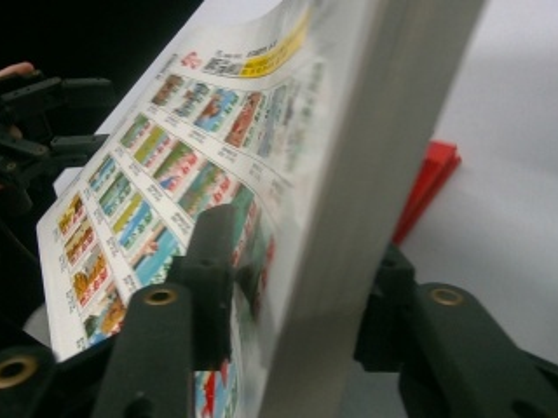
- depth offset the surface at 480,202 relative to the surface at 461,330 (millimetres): 93
